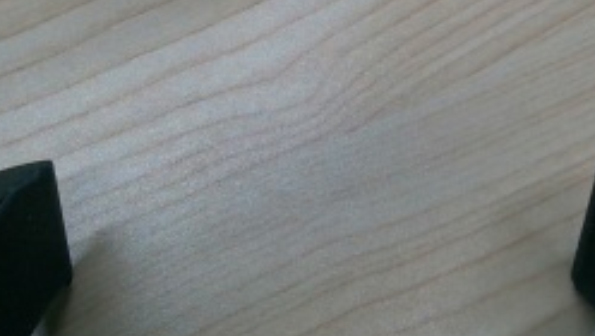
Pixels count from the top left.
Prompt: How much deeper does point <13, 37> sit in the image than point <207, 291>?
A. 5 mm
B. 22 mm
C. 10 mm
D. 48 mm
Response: B. 22 mm

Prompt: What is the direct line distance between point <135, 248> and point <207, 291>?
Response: 16 mm.

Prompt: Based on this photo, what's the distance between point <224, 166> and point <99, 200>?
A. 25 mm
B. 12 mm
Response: A. 25 mm

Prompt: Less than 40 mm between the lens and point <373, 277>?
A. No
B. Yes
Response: A. No

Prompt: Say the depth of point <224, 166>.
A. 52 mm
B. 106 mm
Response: B. 106 mm

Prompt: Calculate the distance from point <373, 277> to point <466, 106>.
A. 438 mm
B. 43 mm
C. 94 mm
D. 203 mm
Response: B. 43 mm

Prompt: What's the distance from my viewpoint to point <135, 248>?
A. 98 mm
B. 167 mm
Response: A. 98 mm

